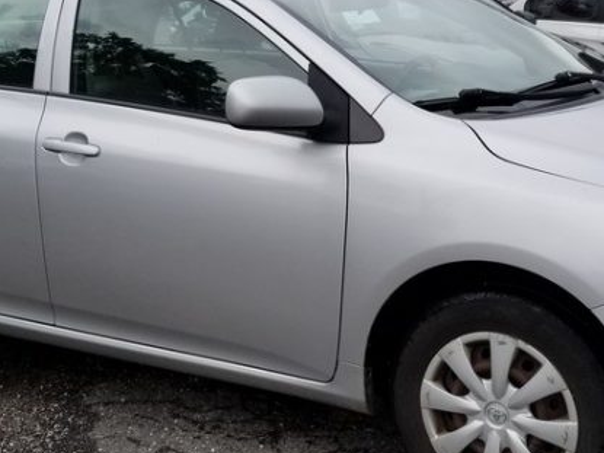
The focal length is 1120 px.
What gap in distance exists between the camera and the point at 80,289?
12.8 feet

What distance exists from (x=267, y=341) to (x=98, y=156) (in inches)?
33.6

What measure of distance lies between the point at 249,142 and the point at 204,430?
3.63 feet

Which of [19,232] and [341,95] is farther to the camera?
[19,232]

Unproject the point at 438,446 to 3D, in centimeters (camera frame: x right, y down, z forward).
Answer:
(39, 63, 320)

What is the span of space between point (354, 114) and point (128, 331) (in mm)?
1135

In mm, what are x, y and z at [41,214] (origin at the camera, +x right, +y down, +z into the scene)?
(-893, -41, 3920)

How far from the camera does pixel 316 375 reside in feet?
11.3

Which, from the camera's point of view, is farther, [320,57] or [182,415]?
[182,415]

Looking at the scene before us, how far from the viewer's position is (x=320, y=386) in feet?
11.3

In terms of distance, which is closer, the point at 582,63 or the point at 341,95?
the point at 341,95

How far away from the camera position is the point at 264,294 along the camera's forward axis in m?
3.46

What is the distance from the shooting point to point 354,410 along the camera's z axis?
135 inches

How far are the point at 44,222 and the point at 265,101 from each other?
1.09m

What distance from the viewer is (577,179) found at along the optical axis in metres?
2.99

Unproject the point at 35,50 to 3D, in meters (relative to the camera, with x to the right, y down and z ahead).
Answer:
(-0.95, -0.63, 4.08)

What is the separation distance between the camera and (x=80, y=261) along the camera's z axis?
386 centimetres

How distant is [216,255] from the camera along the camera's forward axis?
3.52m

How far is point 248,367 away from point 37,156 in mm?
1055

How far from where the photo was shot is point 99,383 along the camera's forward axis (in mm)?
4450

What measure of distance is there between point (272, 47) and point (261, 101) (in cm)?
39
